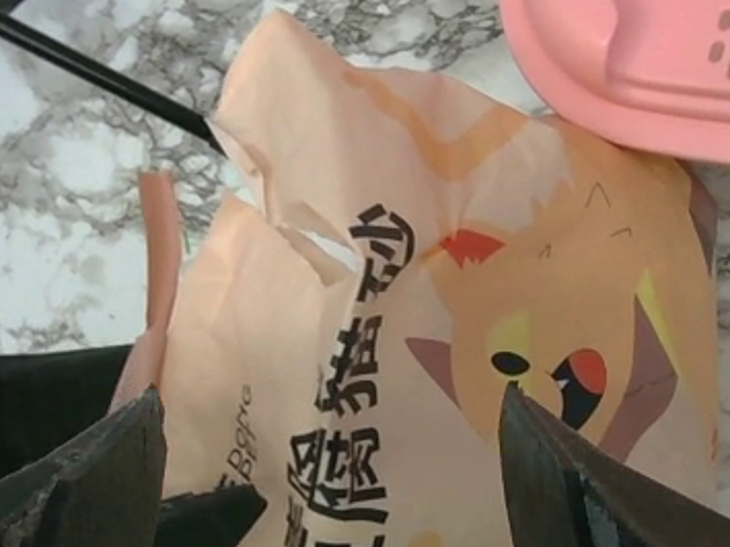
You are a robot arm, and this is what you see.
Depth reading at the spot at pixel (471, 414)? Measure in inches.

9.2

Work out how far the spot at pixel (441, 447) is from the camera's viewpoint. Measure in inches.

9.0

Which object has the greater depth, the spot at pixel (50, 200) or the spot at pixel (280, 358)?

spot at pixel (50, 200)

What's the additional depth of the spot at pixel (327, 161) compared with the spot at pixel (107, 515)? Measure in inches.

4.4

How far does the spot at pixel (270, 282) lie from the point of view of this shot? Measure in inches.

9.9

